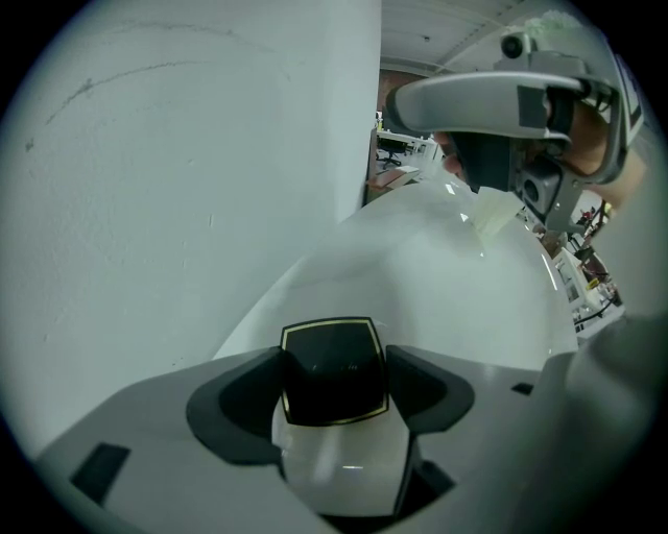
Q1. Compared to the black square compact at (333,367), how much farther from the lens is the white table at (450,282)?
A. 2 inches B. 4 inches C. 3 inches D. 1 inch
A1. A

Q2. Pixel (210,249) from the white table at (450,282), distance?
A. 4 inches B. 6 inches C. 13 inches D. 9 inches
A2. D

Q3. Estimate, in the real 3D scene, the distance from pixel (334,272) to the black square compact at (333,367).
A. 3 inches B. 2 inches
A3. A

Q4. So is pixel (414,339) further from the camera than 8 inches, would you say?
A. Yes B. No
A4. B

